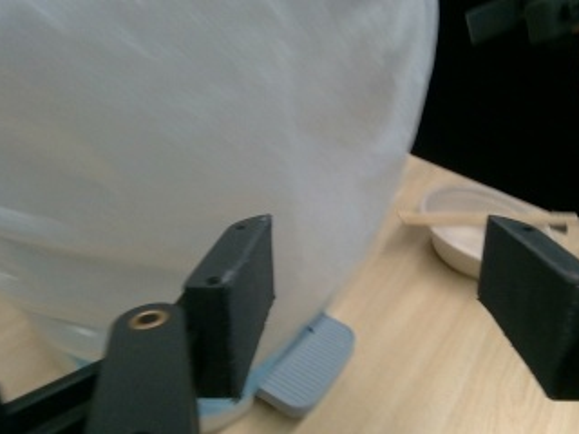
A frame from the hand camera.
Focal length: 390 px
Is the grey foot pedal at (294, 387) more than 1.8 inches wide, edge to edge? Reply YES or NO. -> NO.
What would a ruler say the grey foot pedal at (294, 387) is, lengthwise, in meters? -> 0.068 meters.
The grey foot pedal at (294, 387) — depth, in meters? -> 0.226 meters.
